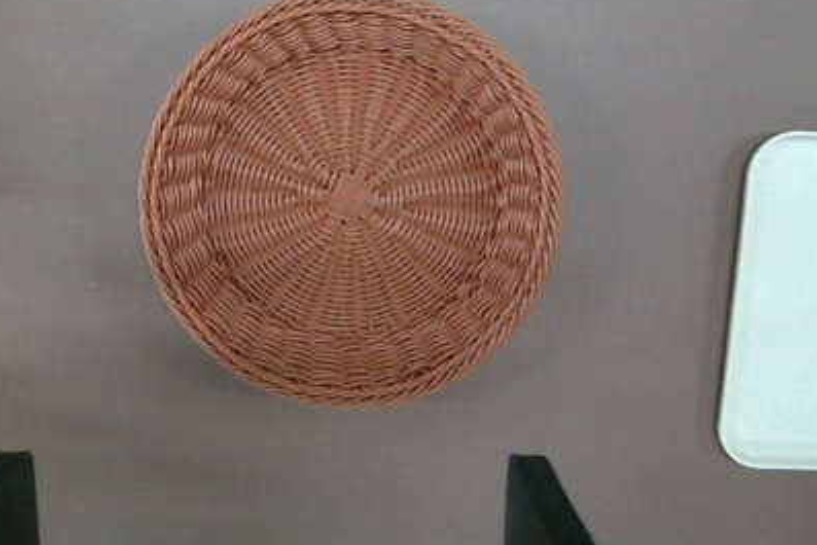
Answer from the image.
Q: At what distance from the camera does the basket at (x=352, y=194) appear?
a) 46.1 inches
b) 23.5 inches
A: b
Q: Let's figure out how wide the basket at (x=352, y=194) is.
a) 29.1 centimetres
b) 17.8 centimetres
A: a
